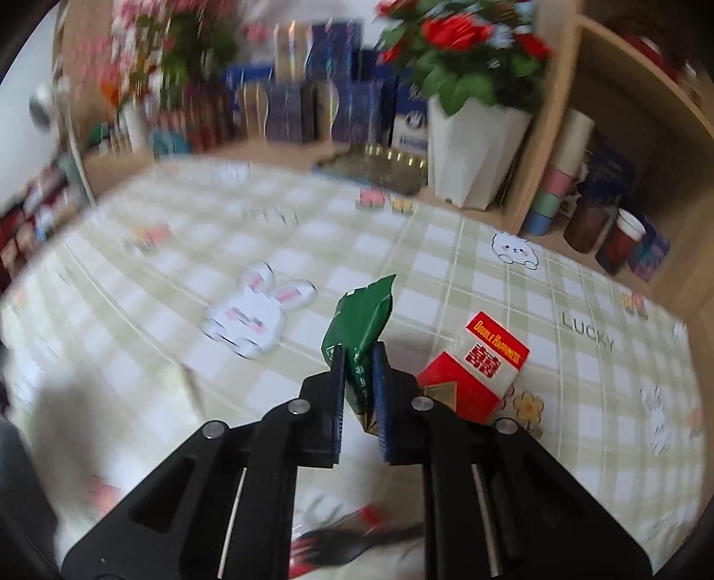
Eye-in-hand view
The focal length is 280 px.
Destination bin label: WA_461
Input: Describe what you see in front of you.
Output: My gripper is over a table with a checked cloth printed with cartoon animals, with small packets on it and flowers and boxes on a wooden shelf behind.
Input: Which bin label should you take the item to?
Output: WA_461
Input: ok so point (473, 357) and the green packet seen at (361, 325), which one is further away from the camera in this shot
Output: Point (473, 357)
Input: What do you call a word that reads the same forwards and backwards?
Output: A palindrome
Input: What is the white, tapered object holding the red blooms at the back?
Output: A flower pot
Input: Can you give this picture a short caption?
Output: A black gripper holds a shiny wrapped item above a checked tablecloth.
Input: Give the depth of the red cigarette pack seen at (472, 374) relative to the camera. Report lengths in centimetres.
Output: Approximately 17.0 cm
